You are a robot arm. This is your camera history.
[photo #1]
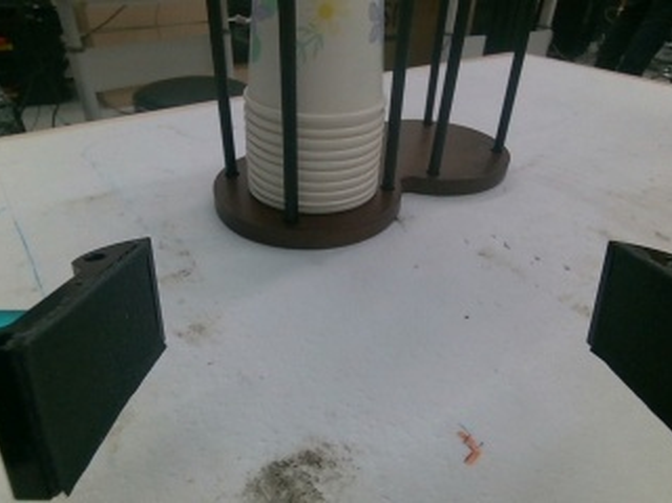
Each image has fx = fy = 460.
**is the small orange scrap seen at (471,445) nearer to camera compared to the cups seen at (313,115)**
yes

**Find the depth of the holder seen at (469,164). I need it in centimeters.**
about 29.4cm

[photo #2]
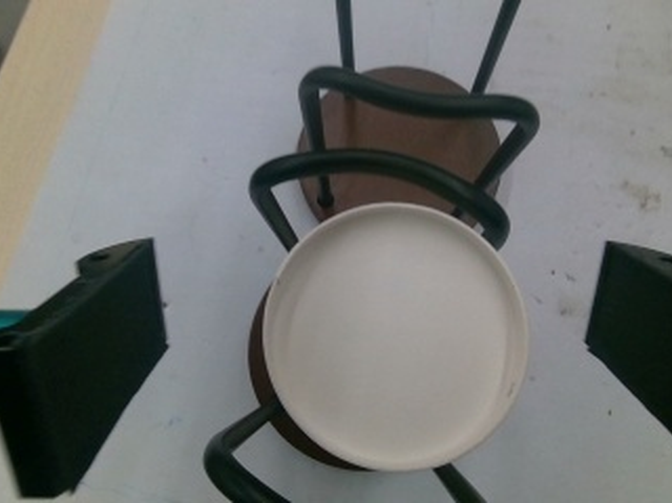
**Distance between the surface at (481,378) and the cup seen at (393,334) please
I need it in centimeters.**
about 2.0cm

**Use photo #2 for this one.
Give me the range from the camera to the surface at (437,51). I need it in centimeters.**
about 26.7cm

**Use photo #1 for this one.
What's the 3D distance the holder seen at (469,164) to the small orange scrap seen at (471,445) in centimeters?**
about 19.7cm

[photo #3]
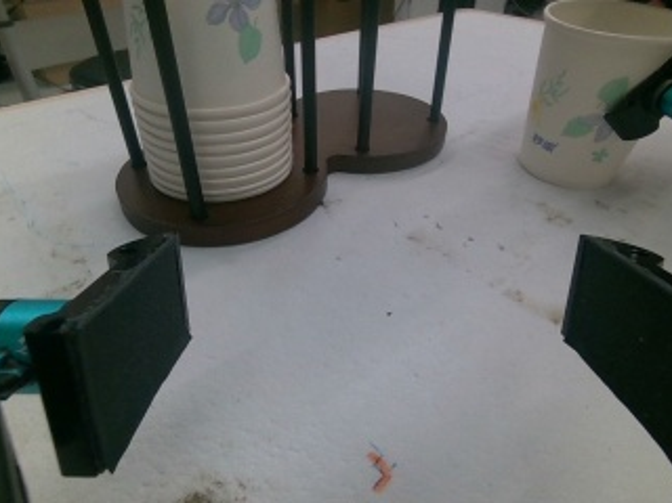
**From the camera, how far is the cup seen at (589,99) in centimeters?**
about 22.1cm

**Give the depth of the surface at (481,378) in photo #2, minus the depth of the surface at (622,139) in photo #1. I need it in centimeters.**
-28.3cm

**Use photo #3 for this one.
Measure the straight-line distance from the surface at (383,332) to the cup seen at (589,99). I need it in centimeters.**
about 15.8cm

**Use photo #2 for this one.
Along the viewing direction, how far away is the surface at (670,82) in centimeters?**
about 25.5cm

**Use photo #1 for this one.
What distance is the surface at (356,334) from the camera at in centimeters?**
about 17.9cm

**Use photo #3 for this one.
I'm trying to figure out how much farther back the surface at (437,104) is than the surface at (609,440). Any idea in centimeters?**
about 14.9cm

